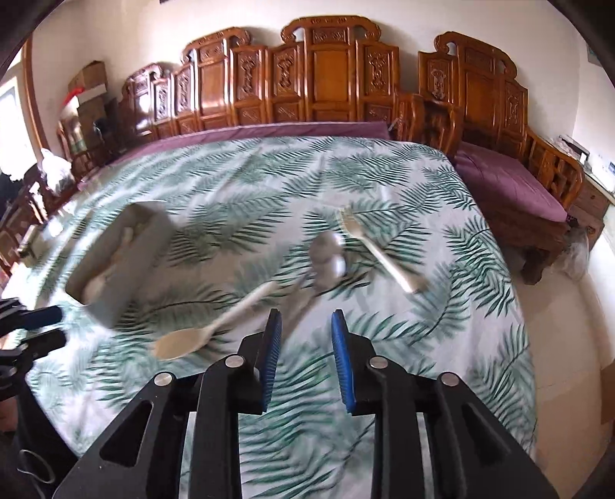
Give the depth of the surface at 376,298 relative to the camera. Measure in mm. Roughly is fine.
243 mm
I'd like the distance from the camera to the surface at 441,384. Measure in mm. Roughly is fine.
63 mm
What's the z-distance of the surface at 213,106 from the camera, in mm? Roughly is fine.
1145 mm
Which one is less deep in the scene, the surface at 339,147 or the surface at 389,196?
the surface at 389,196
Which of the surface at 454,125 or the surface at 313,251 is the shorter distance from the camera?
the surface at 313,251
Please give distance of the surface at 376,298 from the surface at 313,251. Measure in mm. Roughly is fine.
96 mm
